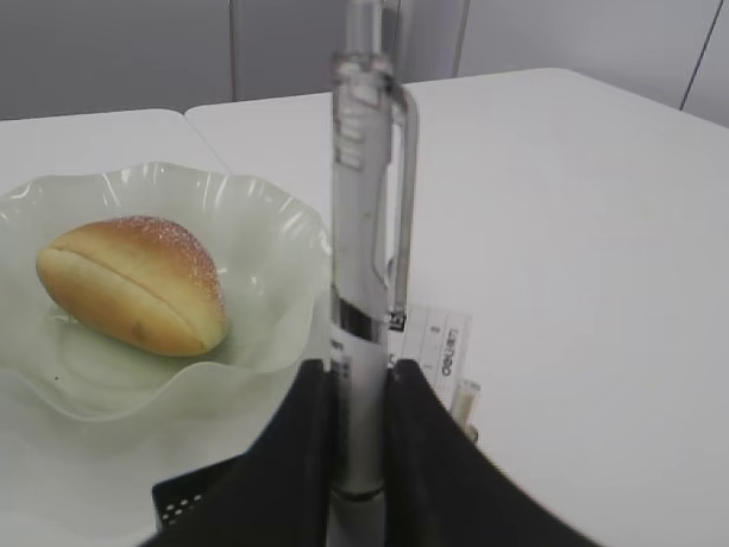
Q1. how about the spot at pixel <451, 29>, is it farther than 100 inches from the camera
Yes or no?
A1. no

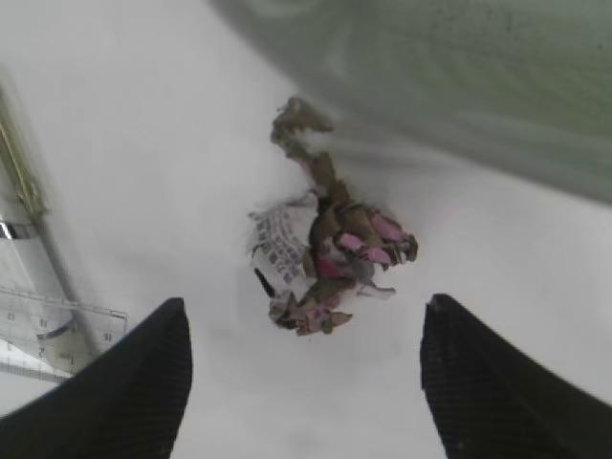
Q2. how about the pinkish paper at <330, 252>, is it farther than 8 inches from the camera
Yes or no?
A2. no

